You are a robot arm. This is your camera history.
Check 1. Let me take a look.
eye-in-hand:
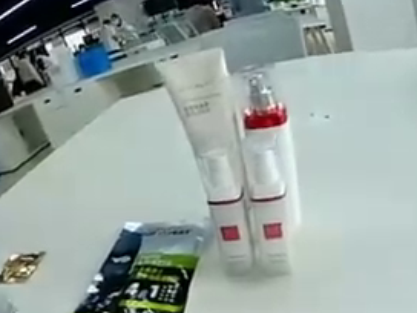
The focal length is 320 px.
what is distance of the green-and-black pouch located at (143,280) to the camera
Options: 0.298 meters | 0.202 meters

0.298 meters

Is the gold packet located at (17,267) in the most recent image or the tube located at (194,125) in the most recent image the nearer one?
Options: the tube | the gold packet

the tube

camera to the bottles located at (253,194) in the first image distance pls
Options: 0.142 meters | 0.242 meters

0.242 meters

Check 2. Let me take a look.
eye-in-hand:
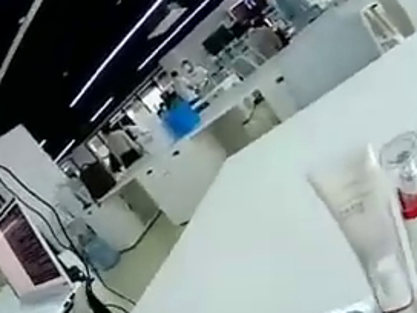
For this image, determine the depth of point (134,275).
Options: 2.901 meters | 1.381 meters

2.901 meters

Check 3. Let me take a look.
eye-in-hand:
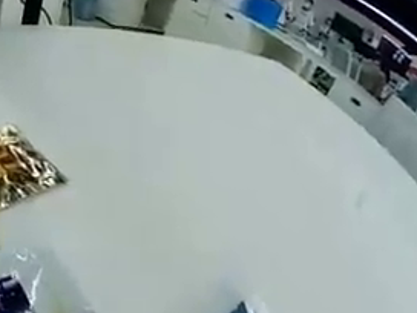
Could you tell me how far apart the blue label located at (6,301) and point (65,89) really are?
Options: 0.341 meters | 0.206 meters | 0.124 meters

0.206 meters

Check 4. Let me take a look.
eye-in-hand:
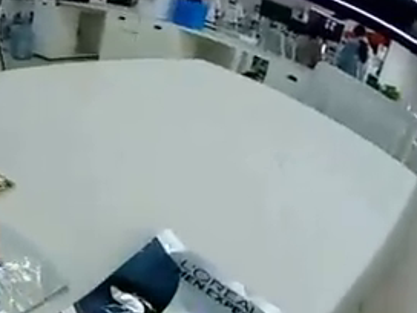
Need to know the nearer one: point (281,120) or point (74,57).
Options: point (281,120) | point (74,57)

point (281,120)

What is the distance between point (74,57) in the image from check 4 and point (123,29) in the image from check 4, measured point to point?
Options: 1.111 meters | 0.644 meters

1.111 meters

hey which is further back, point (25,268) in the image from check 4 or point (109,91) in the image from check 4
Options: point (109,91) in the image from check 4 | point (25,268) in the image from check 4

point (109,91) in the image from check 4

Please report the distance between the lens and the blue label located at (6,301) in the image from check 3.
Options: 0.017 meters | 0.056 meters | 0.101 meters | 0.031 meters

0.101 meters

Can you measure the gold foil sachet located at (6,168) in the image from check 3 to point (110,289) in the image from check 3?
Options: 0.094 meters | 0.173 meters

0.094 meters

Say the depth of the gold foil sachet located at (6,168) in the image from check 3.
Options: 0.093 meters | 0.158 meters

0.158 meters

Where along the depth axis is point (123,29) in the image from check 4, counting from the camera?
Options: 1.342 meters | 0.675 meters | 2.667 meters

2.667 meters

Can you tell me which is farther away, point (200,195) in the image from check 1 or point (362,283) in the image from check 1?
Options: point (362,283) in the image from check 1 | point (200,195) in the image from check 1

point (200,195) in the image from check 1

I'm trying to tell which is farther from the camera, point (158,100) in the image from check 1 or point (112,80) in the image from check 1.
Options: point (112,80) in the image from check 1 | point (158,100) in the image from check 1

point (112,80) in the image from check 1

